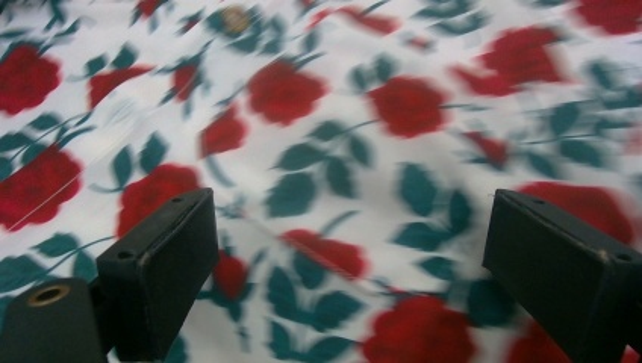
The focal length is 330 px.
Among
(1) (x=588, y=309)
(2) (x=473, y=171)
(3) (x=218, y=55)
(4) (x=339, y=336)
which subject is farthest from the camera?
(3) (x=218, y=55)

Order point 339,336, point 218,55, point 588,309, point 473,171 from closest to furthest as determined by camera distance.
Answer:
point 588,309 < point 339,336 < point 473,171 < point 218,55

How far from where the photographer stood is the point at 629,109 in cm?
13.0

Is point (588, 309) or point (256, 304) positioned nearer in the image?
point (588, 309)

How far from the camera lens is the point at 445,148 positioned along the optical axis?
12.4cm

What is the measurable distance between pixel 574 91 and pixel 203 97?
15.2 cm

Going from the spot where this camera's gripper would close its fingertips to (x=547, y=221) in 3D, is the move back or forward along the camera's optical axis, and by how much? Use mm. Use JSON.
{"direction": "back", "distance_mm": 43}

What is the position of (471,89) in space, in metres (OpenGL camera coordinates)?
(0.062, 0.037, -0.133)

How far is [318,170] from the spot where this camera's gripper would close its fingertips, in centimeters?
1.6

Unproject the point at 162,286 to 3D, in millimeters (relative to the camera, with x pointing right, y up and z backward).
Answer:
(-31, -21, -64)

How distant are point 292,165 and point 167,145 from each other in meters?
0.049

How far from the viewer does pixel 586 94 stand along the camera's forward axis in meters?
0.134

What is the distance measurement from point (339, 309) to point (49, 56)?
0.531 ft

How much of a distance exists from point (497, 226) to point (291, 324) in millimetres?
64

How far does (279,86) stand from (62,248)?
0.313ft

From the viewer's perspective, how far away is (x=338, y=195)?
0.116m

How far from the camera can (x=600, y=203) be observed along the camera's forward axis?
0.112 meters

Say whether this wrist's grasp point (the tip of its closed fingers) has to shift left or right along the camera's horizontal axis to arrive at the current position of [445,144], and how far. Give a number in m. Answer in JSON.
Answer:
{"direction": "right", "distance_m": 0.039}

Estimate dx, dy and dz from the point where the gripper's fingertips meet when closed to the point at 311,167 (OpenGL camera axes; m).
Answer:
(-0.012, 0.012, -0.007)

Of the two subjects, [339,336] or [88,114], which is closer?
[339,336]

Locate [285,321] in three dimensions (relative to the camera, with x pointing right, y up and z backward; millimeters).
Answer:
(-11, -42, -99)

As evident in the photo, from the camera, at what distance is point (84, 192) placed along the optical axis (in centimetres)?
11.7

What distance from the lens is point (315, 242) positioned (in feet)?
0.356

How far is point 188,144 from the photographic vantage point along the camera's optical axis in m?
0.125

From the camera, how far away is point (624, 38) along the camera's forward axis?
14.6cm

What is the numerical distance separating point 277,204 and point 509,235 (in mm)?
70

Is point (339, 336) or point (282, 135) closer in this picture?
point (339, 336)
